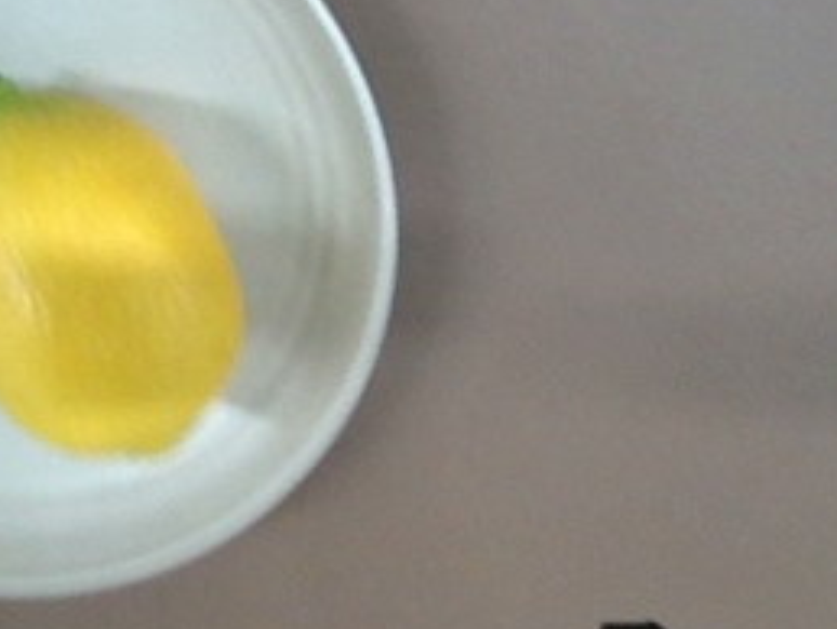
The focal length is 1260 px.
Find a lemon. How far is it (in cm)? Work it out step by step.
Pixel: (85, 267)
Opposite edges: (6, 413), (159, 138)
Span in the image = √((159 - 6)² + (413 - 138)²) = 315 px
Actual span ≈ 6.7 cm
Distance from the camera = focal length · actual span / span in the image = 1260 · 6.7 / 315 = 26.8 cm
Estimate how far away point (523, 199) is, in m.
0.315
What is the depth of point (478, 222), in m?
0.317
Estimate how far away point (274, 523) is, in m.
0.345
